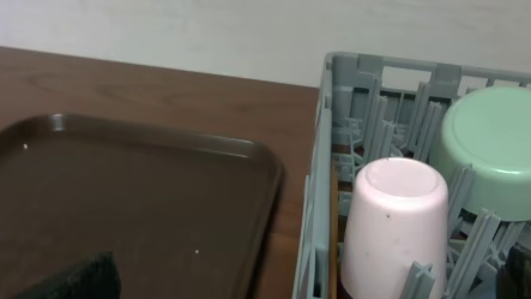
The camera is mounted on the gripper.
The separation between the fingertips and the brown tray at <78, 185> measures 34.4cm.
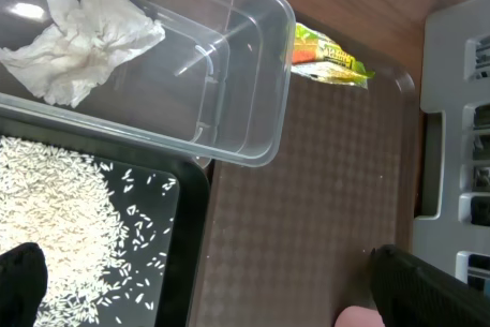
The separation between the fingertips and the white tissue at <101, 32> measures 22.7cm.
